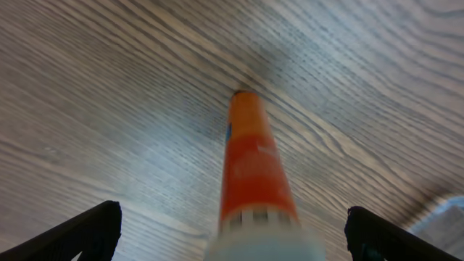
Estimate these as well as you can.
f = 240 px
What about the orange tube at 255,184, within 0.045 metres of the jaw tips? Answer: yes
